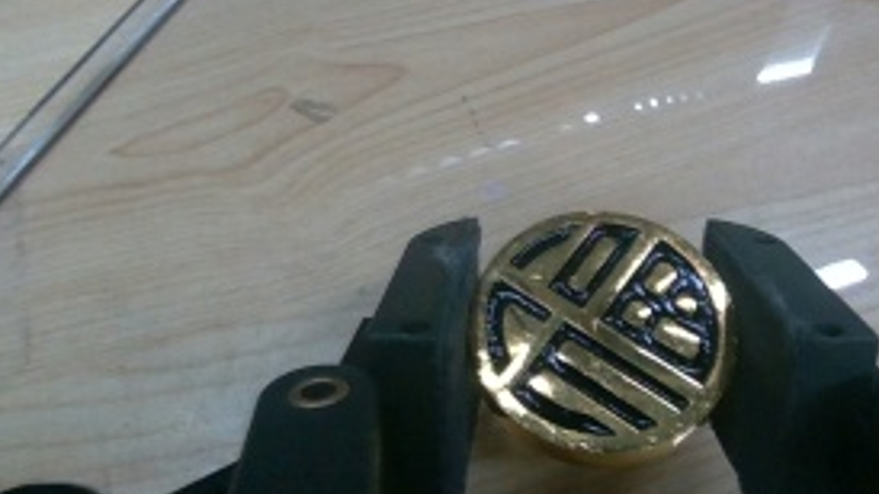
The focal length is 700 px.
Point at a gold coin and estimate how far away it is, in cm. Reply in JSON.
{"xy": [601, 335], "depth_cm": 8.6}
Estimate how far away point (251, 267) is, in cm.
12.7
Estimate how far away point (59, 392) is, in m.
0.12
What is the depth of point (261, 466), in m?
0.06
